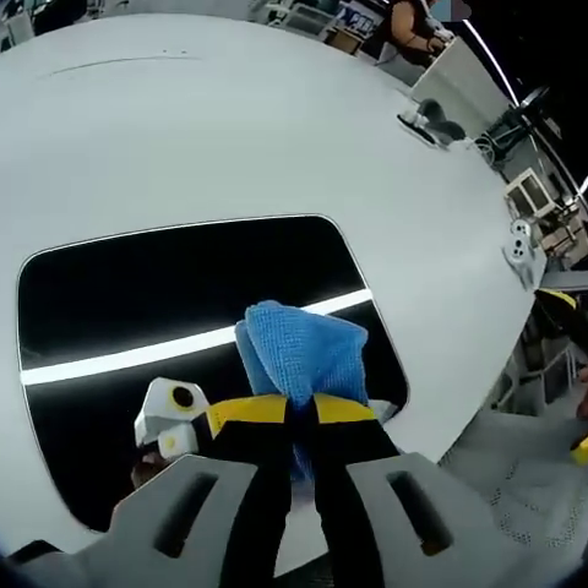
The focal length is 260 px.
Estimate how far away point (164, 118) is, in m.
0.190
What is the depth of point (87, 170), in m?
0.138
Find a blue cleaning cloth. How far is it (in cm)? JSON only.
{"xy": [298, 352], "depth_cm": 12.0}
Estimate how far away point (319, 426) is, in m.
0.084
